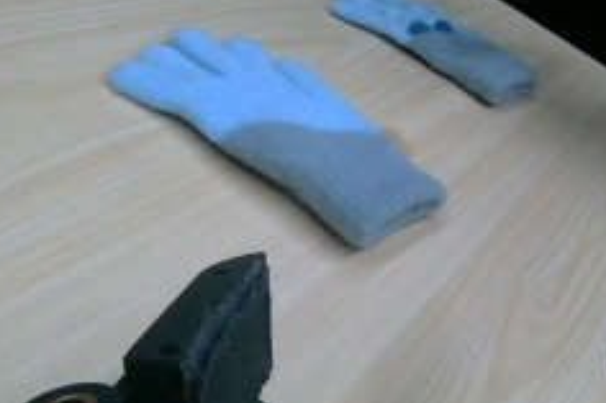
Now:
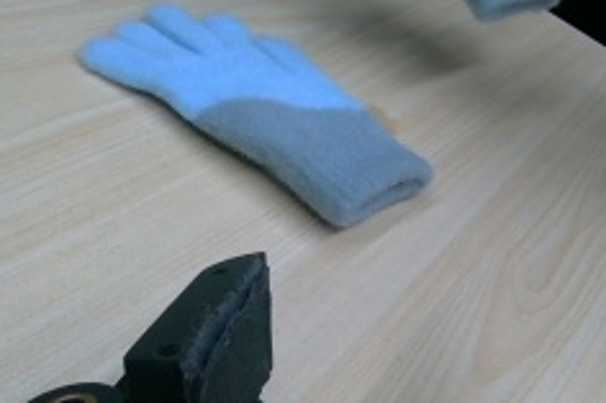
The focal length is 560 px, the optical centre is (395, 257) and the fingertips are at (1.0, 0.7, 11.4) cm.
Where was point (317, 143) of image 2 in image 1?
[338, 165]
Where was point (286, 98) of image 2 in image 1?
[306, 121]
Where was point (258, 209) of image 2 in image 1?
[281, 229]
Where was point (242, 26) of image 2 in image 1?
[262, 49]
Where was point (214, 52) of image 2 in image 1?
[236, 75]
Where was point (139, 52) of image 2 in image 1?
[166, 75]
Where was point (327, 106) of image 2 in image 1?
[345, 129]
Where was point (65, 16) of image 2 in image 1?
[94, 39]
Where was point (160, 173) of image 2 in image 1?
[187, 193]
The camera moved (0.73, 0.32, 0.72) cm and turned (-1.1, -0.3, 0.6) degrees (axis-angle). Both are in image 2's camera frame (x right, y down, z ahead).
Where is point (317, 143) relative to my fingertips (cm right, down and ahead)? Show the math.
Same point in image 1: (338, 165)
Lens distortion: small
Corrected for the turn = (338, 165) rotated by (1.1, 0.3, -0.6) degrees = (340, 155)
Parallax in x = 340 − 317 = 23 px
Pixels from centre = 340 − 395 = -55 px
Depth = (focal length × move right − pixels from centre × move ahead) / parallax = (560 × 0.73 − (-55) × 0.72) / 23 = (408.8 − (-39.6)) / 23 = 448.4 / 23 = 19.5 cm
Right of the camera = (x − centre x) × depth / focal length = (317 − 395) × 19.5 / 560 = -2.7 cm
Down from the camera = (y − centre y) × depth / focal length = (143 − 257) × 19.5 / 560 = -4.0 cm
Offset = (right, down, depth) − fingertips = (-2.7, -4.0, 19.5) − (1.0, 0.7, 11.4) = (-3.7, -4.7, 8.1) cm
If I closed now, would that point be between the fingertips? no
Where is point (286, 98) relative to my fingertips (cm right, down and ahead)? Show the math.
Same point in image 1: (306, 121)
Lens distortion: small
Corrected for the turn = (306, 121) rotated by (1.1, 0.3, -0.6) degrees = (307, 111)
Parallax in x = 307 − 286 = 21 px
Pixels from centre = 307 − 395 = -88 px
Depth = (focal length × move right − pixels from centre × move ahead) / parallax = (560 × 0.73 − (-88) × 0.72) / 21 = (408.8 − (-63.36)) / 21 = 472.16 / 21 = 22.5 cm
Right of the camera = (x − centre x) × depth / focal length = (286 − 395) × 22.5 / 560 = -4.4 cm
Down from the camera = (y − centre y) × depth / focal length = (98 − 257) × 22.5 / 560 = -6.4 cm
Offset = (right, down, depth) − fingertips = (-4.4, -6.4, 22.5) − (1.0, 0.7, 11.4) = (-5.4, -7.1, 11.1) cm
If I closed now, would that point be between the fingertips? no
